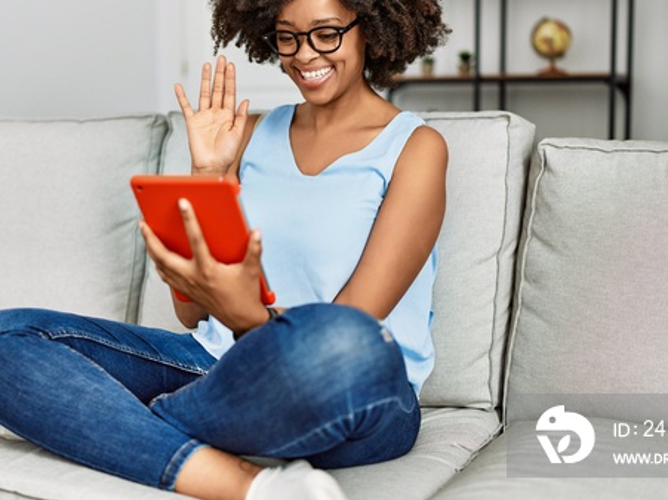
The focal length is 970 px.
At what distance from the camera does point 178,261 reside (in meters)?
1.20

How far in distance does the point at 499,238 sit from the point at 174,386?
22.8 inches

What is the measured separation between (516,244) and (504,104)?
284 cm

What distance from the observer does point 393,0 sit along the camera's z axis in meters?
1.47

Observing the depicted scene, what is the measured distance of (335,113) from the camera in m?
1.52

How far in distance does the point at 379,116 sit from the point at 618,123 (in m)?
3.04

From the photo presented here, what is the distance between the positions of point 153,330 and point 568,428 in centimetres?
62

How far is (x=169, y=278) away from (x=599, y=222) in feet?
2.22

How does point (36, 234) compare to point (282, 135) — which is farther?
point (36, 234)

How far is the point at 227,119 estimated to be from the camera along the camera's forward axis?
1.56 metres

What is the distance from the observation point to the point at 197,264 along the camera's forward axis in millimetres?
1181

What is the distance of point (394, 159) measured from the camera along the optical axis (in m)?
1.42

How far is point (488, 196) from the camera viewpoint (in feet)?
5.27

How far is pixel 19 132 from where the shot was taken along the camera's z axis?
2044 mm

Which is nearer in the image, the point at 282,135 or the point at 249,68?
the point at 282,135

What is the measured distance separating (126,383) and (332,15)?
62 centimetres

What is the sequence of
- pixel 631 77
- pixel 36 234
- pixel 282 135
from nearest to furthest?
pixel 282 135 → pixel 36 234 → pixel 631 77

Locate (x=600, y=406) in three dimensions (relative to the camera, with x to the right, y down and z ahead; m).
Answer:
(0.40, 0.23, 1.48)

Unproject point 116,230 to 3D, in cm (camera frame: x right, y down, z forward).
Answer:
(-43, -4, 192)

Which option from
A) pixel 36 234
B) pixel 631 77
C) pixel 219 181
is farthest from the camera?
pixel 631 77

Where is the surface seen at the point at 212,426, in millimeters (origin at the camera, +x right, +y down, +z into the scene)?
(-148, 216, 1185)

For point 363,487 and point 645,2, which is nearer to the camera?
point 363,487

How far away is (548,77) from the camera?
401 cm
